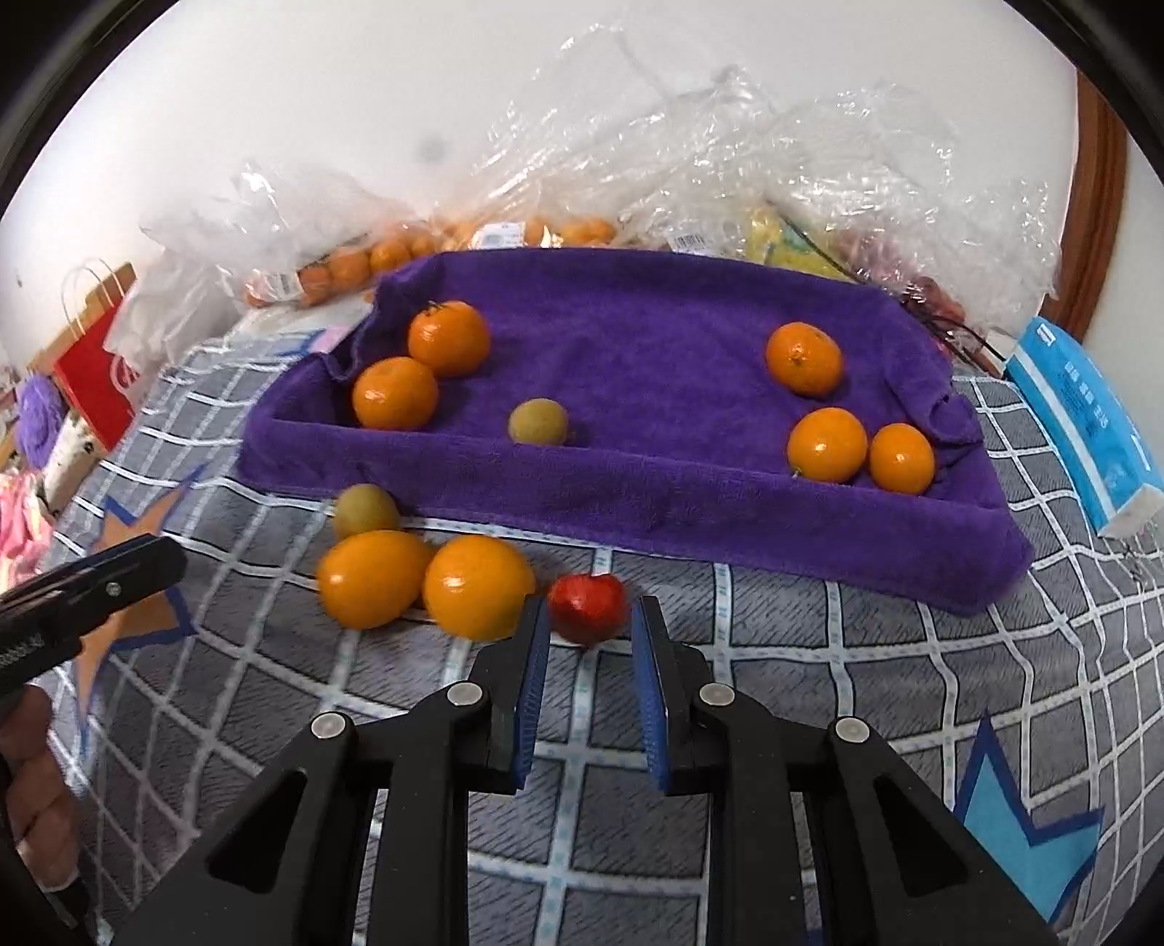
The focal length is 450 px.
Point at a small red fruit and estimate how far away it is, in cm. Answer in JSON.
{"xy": [586, 607], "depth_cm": 12.4}
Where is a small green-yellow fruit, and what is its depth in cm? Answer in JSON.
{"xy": [538, 421], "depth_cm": 17.6}
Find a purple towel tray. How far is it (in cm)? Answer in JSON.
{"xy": [656, 503], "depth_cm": 14.6}
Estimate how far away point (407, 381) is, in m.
0.188
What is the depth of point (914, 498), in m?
0.127
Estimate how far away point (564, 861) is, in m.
0.092
